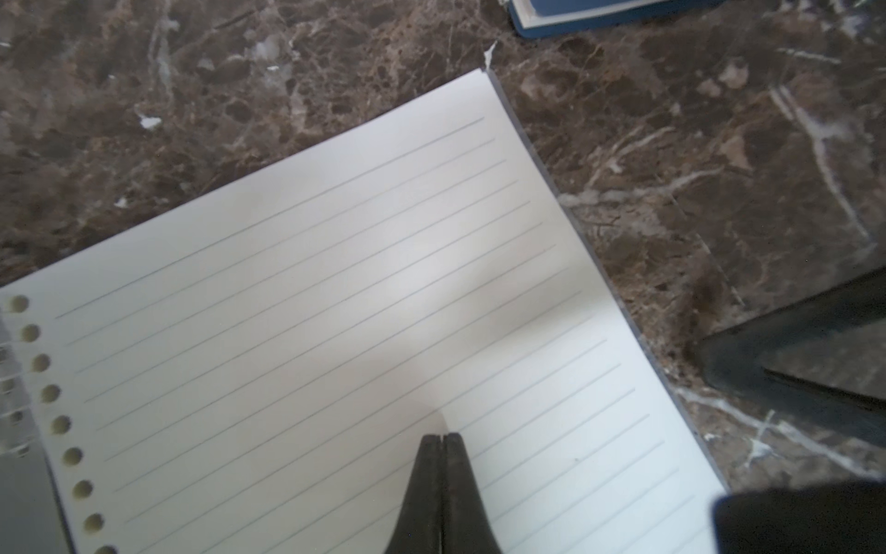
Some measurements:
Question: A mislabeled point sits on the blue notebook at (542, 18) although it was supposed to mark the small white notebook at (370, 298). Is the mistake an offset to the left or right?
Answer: right

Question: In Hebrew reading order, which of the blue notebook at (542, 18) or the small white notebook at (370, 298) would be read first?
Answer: the blue notebook

